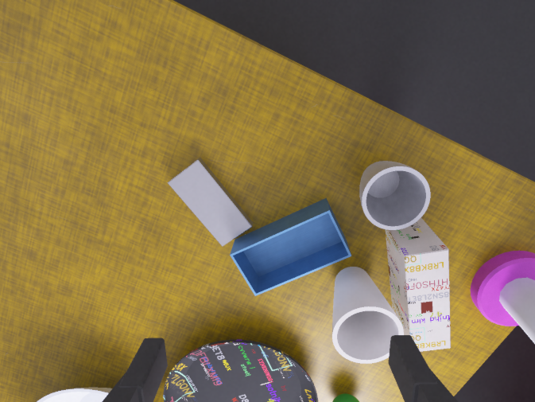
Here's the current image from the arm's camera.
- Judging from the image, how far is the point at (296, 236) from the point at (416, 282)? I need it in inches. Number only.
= 5.3
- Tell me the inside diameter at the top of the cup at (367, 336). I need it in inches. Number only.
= 2.3
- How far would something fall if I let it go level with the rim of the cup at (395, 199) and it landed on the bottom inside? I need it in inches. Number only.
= 2.2
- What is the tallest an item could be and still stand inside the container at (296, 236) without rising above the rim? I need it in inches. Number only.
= 1.4
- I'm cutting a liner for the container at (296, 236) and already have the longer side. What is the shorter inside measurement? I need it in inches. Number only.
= 2.0
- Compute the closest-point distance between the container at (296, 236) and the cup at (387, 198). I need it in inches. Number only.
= 1.2
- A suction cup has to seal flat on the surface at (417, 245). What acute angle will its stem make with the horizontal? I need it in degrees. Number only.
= 0
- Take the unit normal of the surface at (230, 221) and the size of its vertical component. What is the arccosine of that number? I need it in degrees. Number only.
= 0
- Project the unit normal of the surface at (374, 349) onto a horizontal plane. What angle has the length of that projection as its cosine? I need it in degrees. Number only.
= 6
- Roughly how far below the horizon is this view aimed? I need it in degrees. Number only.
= 70
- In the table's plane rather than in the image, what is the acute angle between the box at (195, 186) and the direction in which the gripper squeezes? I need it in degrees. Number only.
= 54
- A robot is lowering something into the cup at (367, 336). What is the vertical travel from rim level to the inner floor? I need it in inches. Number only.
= 3.5
